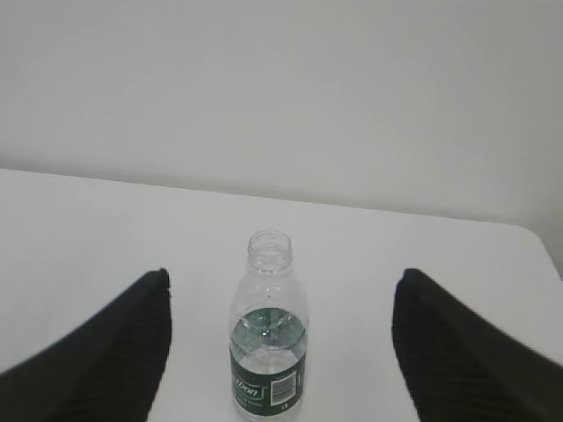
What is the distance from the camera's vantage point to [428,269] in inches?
20.57

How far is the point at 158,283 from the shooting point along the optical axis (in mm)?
107

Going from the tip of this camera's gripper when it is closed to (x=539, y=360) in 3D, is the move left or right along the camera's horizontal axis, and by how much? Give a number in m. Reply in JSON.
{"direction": "right", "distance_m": 0.045}

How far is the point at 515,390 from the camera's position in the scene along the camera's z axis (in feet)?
0.213

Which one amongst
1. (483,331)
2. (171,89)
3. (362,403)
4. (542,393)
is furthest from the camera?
(171,89)

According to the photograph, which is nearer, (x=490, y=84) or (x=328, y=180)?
(x=490, y=84)

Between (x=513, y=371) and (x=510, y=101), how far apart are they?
0.529 m

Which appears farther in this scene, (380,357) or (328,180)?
(328,180)

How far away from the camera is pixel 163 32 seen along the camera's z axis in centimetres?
54.2

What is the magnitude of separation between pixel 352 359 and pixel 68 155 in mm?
532

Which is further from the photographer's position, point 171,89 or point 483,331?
point 171,89

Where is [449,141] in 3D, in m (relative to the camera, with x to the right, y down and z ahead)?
(0.216, -0.072, 0.567)

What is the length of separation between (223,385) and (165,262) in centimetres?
18.3

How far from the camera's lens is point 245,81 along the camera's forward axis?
0.561 meters

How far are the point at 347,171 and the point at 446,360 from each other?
0.539m

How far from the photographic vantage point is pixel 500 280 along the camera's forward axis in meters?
0.510

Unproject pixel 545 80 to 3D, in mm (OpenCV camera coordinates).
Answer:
(303, -133, 502)

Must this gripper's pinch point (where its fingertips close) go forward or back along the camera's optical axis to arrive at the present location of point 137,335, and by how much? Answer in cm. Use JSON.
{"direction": "back", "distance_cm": 2.6}

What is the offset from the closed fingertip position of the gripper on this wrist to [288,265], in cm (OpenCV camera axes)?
(0.4, 2.1, 16.3)

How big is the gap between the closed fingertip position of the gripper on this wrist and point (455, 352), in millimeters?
51

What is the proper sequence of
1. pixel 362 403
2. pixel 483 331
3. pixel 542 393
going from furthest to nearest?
pixel 362 403 > pixel 483 331 > pixel 542 393

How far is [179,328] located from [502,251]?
406 mm

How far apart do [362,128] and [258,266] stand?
1.138 ft

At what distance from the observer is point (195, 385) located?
0.392 metres

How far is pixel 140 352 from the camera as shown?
0.318 feet

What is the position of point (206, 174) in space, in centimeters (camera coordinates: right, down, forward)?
(-11.8, -3.3, 66.2)

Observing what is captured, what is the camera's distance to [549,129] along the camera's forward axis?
53.6 cm
